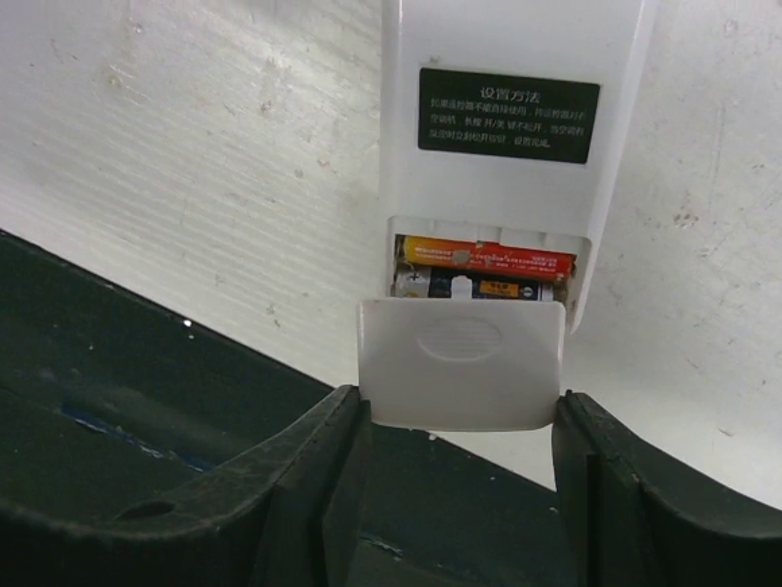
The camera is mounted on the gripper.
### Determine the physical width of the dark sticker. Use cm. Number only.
1.6

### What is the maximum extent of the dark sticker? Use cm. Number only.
3.6

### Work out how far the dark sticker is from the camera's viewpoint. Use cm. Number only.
12.3

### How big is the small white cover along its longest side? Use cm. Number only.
4.8

